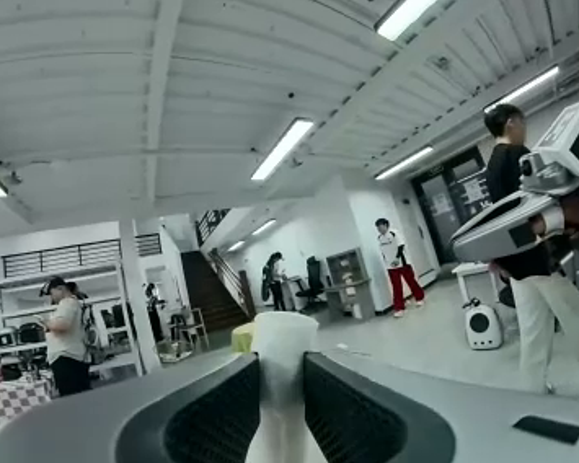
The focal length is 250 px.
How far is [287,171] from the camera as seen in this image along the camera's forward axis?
3.737 metres

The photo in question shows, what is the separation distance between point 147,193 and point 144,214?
557 millimetres

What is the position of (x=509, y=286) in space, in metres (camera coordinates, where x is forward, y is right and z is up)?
(1.858, 2.084, -0.513)

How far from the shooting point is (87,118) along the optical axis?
162.2 cm

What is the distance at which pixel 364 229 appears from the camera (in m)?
4.350

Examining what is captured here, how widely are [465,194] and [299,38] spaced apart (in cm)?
504.7

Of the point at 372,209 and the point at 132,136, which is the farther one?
the point at 372,209

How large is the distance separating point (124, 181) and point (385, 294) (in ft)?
14.605

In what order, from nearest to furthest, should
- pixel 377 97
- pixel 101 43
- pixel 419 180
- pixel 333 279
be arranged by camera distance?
pixel 101 43
pixel 377 97
pixel 333 279
pixel 419 180

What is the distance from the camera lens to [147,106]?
179.8 centimetres

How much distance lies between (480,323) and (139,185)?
415.2cm

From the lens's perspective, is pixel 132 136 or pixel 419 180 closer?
pixel 132 136

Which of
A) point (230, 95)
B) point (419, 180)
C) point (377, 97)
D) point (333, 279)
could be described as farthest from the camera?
point (419, 180)

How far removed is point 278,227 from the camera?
582.7 cm

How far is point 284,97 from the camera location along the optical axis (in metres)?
2.244

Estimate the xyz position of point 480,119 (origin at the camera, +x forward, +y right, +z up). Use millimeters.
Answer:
(3489, 3345, 1961)

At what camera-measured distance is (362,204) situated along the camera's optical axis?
450.4 cm

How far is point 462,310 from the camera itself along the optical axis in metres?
2.836

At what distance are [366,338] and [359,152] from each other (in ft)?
9.687

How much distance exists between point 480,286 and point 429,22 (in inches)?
152.37

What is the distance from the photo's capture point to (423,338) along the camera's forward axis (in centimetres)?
250.7

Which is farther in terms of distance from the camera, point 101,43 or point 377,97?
point 377,97

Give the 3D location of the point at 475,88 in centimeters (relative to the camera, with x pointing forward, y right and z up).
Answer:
(267.6, 258.3, 198.3)
